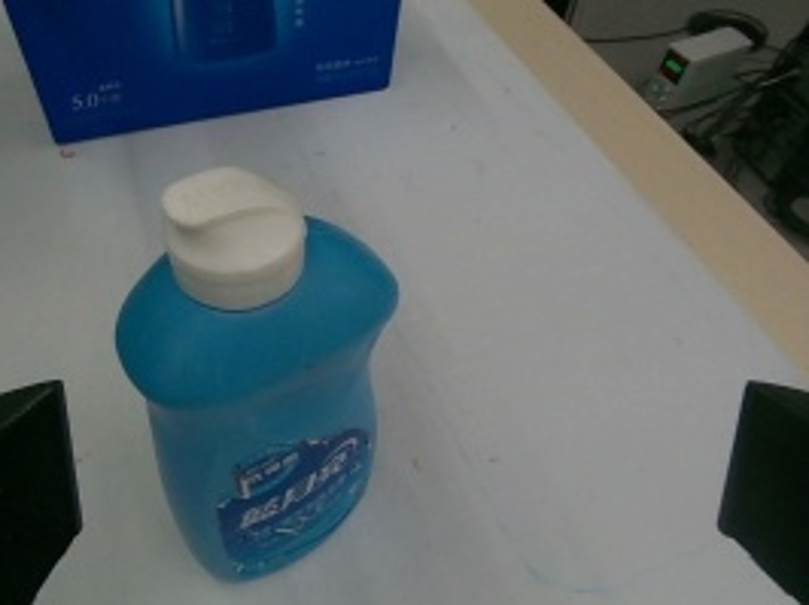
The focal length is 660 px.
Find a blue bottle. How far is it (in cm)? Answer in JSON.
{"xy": [253, 314], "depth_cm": 16.1}
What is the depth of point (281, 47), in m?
0.444
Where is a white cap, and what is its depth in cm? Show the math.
Location: (235, 223)
Endpoints: (232, 168), (232, 308)
Size in the image = 308 − 168 = 140 px
Real size ≈ 3.2 cm
Depth = focal length × real size / size in the image = 660 × 3.2 / 140 = 15.1 cm
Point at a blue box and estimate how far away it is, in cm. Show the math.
Location: (141, 65)
Endpoints: (31, 71), (390, 71)
Size in the image = 390 − 31 = 359 px
Real size ≈ 24.4 cm
Depth = focal length × real size / size in the image = 660 × 24.4 / 359 = 44.9 cm
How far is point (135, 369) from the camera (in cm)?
16.7
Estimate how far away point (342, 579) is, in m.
0.294
